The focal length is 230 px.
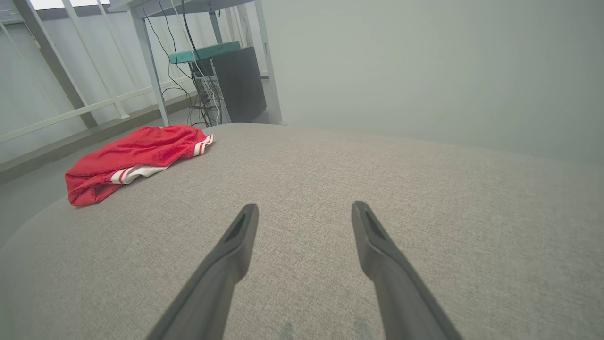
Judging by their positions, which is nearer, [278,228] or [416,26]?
[278,228]

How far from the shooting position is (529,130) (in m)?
0.47

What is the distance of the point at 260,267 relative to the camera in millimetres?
190

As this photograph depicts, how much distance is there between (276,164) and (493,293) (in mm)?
275

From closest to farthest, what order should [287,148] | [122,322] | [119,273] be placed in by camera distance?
1. [122,322]
2. [119,273]
3. [287,148]

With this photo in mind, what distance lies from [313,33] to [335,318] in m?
0.66

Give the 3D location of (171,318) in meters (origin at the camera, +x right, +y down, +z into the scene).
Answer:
(-0.032, 0.036, 0.056)

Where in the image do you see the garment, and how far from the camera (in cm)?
(134,158), 36.4 cm

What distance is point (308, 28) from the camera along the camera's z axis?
621 millimetres

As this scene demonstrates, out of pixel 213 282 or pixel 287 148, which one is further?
pixel 287 148

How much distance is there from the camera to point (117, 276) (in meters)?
0.21

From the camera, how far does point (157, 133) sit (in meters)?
0.40

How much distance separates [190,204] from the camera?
0.955ft

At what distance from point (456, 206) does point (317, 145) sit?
8.48 inches

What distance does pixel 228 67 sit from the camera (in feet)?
3.77

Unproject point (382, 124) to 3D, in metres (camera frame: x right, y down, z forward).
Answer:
(0.226, -0.123, 0.642)

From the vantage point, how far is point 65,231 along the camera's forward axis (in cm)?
30.0

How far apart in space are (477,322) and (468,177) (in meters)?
0.16
